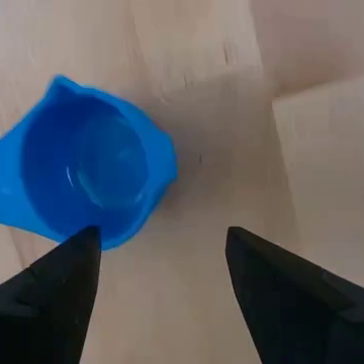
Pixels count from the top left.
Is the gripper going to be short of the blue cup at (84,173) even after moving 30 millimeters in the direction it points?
yes
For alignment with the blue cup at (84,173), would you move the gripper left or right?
left
